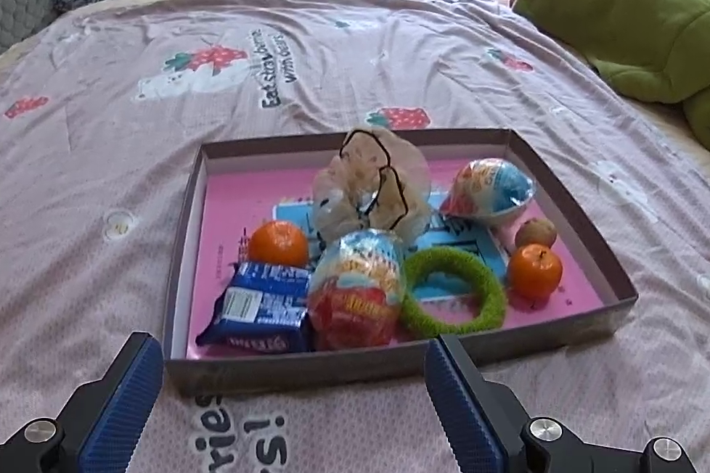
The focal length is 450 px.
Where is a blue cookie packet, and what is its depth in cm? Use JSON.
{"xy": [262, 315], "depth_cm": 25.1}
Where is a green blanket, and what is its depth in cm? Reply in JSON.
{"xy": [633, 3], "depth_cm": 52.0}
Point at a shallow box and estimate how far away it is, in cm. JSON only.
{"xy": [242, 184], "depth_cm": 38.7}
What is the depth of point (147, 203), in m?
0.36
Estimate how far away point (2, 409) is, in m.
0.22
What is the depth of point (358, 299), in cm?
23.0
